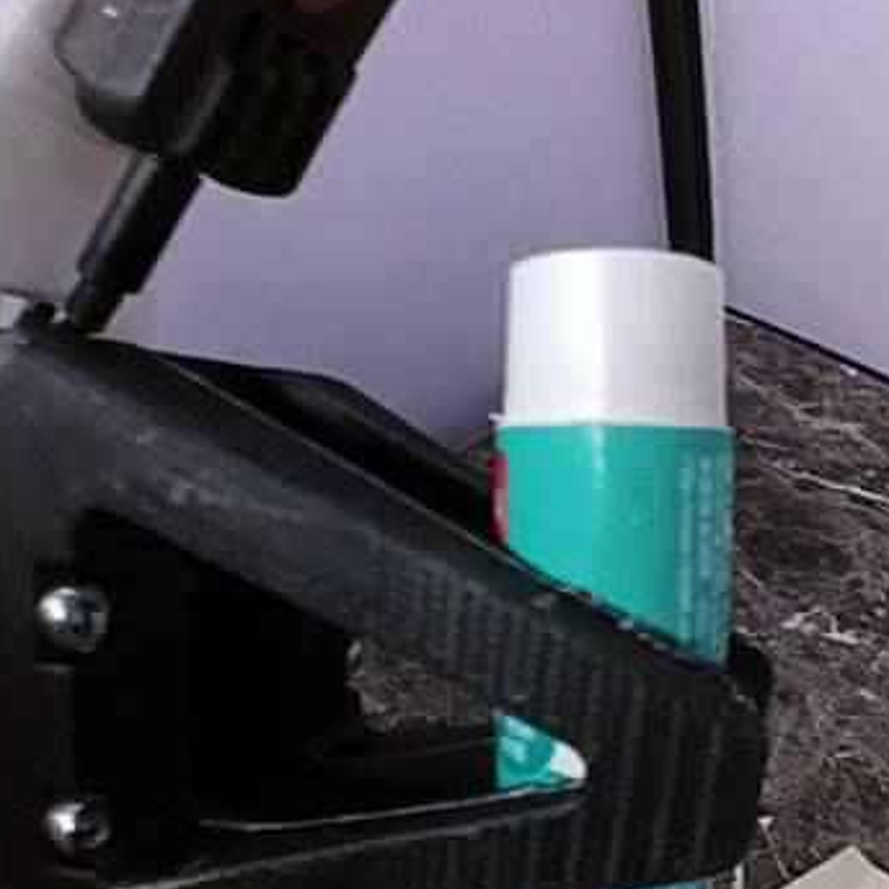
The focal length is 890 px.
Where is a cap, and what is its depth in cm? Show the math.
Location: (611, 329)
Endpoints: (510, 337), (724, 337)
Apparent span = 724 - 510 = 214 px
True span: about 2.0 cm
Distance = focal length * true span / apparent span = 890 * 2.0 / 214 = 8.3 cm
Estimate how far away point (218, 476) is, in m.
0.07
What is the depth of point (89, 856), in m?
0.07
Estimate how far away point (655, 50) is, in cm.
63.7
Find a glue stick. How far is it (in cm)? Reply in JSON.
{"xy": [618, 445], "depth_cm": 7.6}
